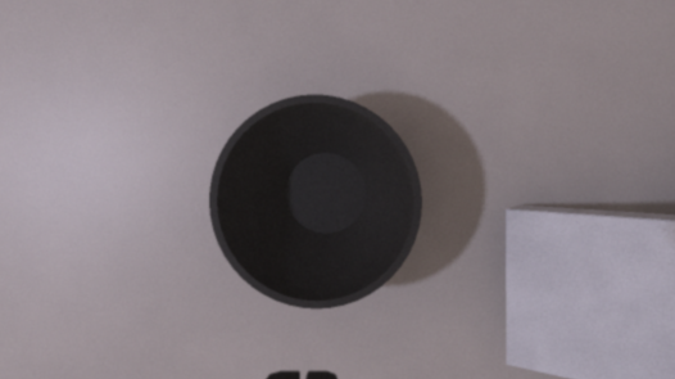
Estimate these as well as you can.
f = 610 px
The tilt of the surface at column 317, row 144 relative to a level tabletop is 47°.
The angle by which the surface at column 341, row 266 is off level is 55°.
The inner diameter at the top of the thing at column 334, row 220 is 7.5 cm.
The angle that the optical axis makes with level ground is 81°.
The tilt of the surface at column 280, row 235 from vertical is 40°.
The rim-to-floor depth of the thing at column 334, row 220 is 3.2 cm.
